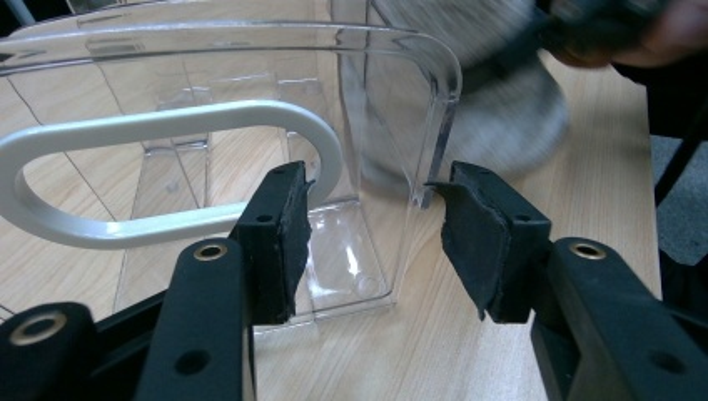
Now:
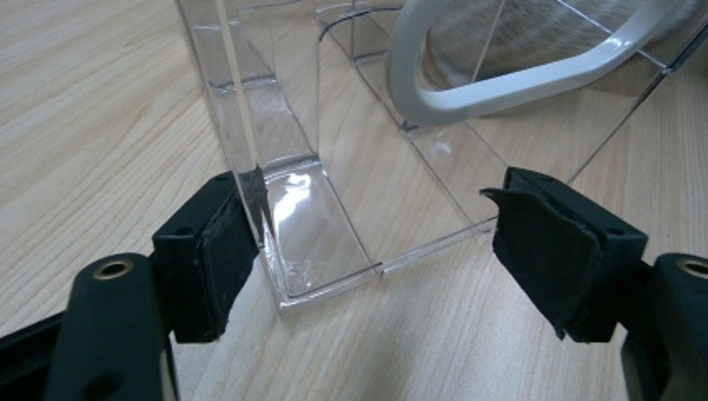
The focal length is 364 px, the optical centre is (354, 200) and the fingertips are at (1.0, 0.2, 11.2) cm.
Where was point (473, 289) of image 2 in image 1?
[340, 354]
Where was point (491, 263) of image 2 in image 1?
[362, 328]
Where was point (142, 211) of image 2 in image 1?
[52, 288]
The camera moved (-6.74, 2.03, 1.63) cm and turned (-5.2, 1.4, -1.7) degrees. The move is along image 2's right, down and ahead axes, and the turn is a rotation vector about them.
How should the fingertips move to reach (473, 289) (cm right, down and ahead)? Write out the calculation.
In image 1: (340, 354)
Lens distortion: small
With the camera's turn undone = (340, 354) rotated by (5.2, -1.4, 1.7) degrees = (328, 316)
Shift in x = 328 - 473 = -145 px
Pixels from centre = 328 - 354 = -26 px
Depth = (focal length · move right - pixels from centre · move ahead) / shift = (364 · (-6.74) - (-26) · 1.63) / (-145) = (-2453.36 - (-42.38)) / (-145) = -2410.98 / (-145) = 16.6 cm
Right of the camera = (x - centre x) · depth / focal length = (473 - 354) · 16.6 / 364 = 5.4 cm
Down from the camera = (y - centre y) · depth / focal length = (289 - 200) · 16.6 / 364 = 4.1 cm
From the fingertips = (right, down, depth) - fingertips = (5.4, 4.1, 16.6) - (1.0, 0.2, 11.2) = (4.4, 3.9, 5.4) cm
Is that point where the fingertips would close? no
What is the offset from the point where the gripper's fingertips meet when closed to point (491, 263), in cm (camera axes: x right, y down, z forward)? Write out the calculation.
In image 1: (362, 328)
Lens distortion: small
With the camera's turn undone = (362, 328) rotated by (5.2, -1.4, 1.7) degrees = (350, 292)
Shift in x = 350 - 491 = -141 px
Pixels from centre = 350 - 354 = -4 px
Depth = (focal length · move right - pixels from centre · move ahead) / shift = (364 · (-6.74) - (-4) · 1.63) / (-141) = (-2453.36 - (-6.52)) / (-141) = -2446.84 / (-141) = 17.4 cm
Right of the camera = (x - centre x) · depth / focal length = (491 - 354) · 17.4 / 364 = 6.5 cm
Down from the camera = (y - centre y) · depth / focal length = (263 - 200) · 17.4 / 364 = 3.0 cm
From the fingertips = (right, down, depth) - fingertips = (6.5, 3.0, 17.4) - (1.0, 0.2, 11.2) = (5.5, 2.8, 6.2) cm
Is that point where the fingertips would close? no
